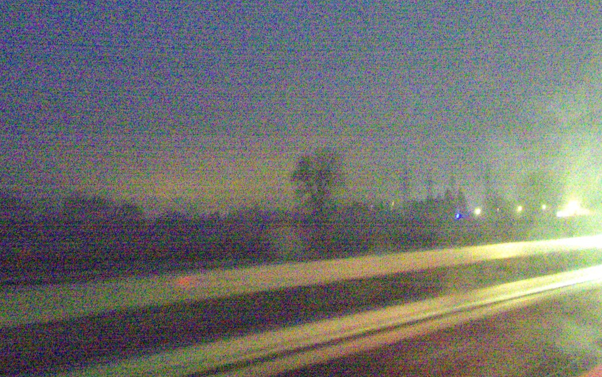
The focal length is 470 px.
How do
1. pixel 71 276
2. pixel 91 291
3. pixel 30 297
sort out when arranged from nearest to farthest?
pixel 30 297 < pixel 91 291 < pixel 71 276

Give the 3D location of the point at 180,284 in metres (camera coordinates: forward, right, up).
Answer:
(7.17, -1.83, -1.41)

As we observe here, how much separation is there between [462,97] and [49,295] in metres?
5.73

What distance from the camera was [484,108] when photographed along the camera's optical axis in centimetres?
268

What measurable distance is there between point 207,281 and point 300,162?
5.66m

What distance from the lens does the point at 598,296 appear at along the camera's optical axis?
716 centimetres

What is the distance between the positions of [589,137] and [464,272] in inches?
313

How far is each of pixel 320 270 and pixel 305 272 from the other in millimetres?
455

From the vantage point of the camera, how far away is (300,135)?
1.76 m

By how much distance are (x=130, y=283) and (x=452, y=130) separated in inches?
225

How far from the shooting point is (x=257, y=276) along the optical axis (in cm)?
802

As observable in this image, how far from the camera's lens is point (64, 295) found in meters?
6.19

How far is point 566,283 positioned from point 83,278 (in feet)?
21.7

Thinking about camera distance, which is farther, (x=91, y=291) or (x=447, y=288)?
(x=447, y=288)

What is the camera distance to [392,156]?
97.7 inches

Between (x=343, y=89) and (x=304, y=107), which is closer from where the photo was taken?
(x=304, y=107)

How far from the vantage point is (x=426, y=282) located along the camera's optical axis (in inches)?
349

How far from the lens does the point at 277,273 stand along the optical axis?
8288mm

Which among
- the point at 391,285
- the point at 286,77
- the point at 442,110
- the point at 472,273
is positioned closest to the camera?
the point at 286,77

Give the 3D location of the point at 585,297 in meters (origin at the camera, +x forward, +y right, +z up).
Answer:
(7.65, 4.88, -1.79)

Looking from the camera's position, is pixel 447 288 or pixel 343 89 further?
pixel 447 288

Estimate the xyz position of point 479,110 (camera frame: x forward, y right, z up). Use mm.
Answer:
(2773, 1073, 449)

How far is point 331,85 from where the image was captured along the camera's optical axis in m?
1.98
